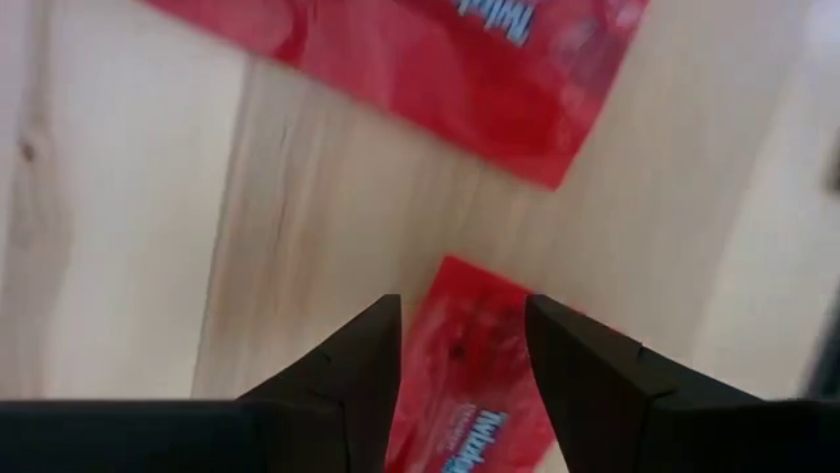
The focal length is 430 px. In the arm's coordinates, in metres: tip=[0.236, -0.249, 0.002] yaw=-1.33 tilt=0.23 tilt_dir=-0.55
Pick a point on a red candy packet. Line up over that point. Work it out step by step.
Red candy packet: at (470, 426)
Where the gripper would land: (456, 304)
Offset right in the image ≈ 0.004 m
Offset up in the image ≈ -0.036 m
Image right, in the arm's axes = (cos(yaw), sin(yaw)) = (cos(-1.33), sin(-1.33)) = (0.238, -0.971)
Image up, in the arm's axes = (-sin(yaw), cos(yaw)) = (0.971, 0.238)
Move = offset right × image right + offset up × image up = 0.004 × (0.238, -0.971) + (-0.036) × (0.971, 0.238) = (-0.034, -0.012) m
Target = tip + move = (0.236, -0.249) + (-0.034, -0.012) = (0.202, -0.261) m
Distance to move = √((-0.034)² + (-0.012)²) = 0.036 m
Lined up already (within 0.02 m)? 0.036 ≥ 0.02, so no
